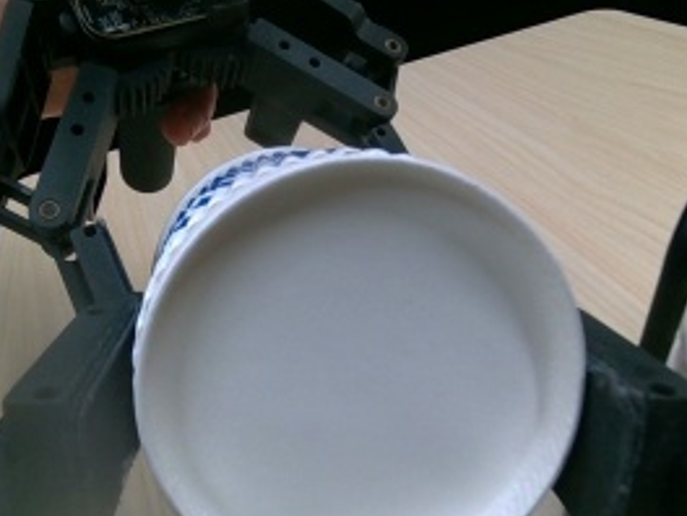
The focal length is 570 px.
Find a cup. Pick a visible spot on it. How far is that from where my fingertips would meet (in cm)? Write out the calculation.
Where the fingertips would meet: at (317, 329), depth ≈ 11.2 cm
Cup: at (357, 387), depth ≈ 7.8 cm
Forward = object depth - fingertip depth = 7.8 - 11.2 = -3.4 cm
Right of the fingertips ≈ 0.3 cm
Down from the fingertips ≈ 0.6 cm
Total distance = √(forward² + right² + down²) = √((-3.4)² + 0.3² + 0.6²) = 3.5 cm
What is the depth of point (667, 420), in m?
0.070
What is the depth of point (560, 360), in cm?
7.8
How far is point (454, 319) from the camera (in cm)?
7.8
